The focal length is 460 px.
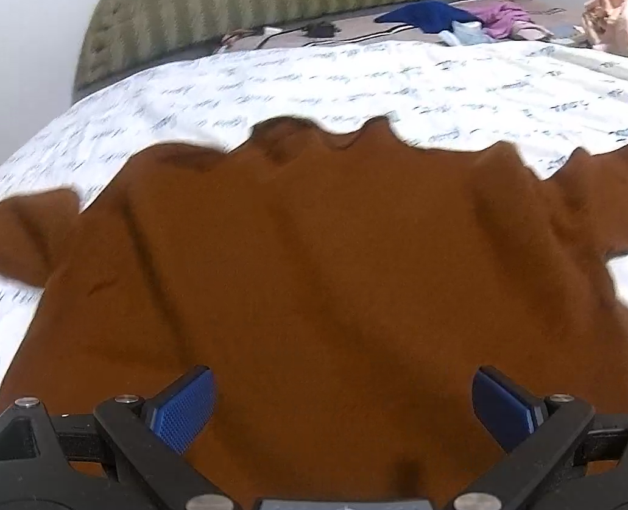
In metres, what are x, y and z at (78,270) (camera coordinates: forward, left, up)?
(0.278, 0.159, -0.010)

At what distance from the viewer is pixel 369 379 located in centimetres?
21.2

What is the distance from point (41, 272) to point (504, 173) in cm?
36.0

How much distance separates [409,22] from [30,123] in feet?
3.387

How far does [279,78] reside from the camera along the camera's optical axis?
58.0 centimetres

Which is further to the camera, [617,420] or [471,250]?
[471,250]

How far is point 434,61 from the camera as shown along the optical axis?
580 mm

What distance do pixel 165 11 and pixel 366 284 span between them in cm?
108.1

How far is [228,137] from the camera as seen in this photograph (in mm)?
454

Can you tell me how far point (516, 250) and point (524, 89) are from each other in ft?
1.146

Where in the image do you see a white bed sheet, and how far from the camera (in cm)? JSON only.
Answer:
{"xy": [472, 82], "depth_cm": 53.6}

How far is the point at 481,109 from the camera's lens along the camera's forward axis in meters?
0.472

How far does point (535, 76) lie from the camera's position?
544mm

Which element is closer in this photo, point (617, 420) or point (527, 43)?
point (617, 420)

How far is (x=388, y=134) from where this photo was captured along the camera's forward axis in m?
0.410

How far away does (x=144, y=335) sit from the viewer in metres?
0.246

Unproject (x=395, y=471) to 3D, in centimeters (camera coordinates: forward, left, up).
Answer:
(17.5, -3.3, -9.2)

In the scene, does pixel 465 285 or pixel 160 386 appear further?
pixel 465 285
